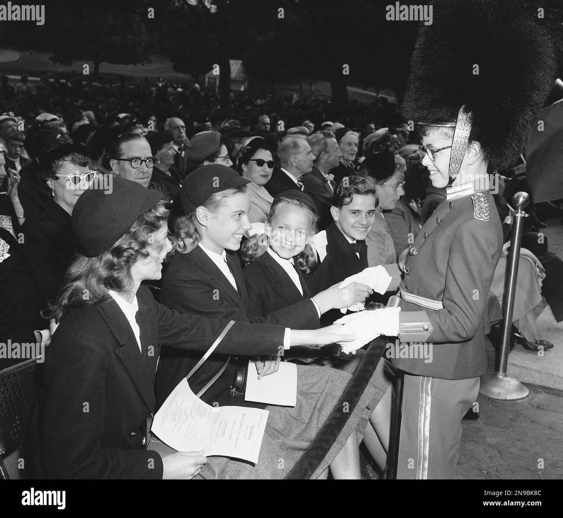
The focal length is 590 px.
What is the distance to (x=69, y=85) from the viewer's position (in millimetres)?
29078

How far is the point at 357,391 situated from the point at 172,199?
304cm

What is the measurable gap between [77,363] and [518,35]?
2.24 metres

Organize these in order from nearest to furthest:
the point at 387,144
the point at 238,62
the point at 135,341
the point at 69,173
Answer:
the point at 135,341, the point at 69,173, the point at 387,144, the point at 238,62

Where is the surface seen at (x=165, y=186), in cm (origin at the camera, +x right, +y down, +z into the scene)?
(-120, -75, 612)

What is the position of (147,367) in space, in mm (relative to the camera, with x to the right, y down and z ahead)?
(-566, 456, 2480)

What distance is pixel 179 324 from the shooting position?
274cm

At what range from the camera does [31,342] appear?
352cm

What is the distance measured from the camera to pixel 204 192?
10.2 ft

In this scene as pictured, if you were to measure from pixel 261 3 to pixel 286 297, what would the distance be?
2190cm

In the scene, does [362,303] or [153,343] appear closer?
[153,343]

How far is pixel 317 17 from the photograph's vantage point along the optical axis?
26359 millimetres

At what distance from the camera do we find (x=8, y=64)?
3944cm

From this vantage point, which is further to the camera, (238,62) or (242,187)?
(238,62)

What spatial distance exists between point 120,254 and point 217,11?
21.7m

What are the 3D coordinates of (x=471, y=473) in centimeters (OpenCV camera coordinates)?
(123, 139, 383)

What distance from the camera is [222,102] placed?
2278 centimetres

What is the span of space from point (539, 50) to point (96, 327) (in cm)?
220

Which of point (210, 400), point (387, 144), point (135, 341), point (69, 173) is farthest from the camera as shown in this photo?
point (387, 144)

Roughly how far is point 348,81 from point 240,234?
113 feet

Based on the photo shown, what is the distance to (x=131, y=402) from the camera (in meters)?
2.34

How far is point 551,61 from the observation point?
8.61ft

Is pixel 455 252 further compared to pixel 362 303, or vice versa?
pixel 362 303
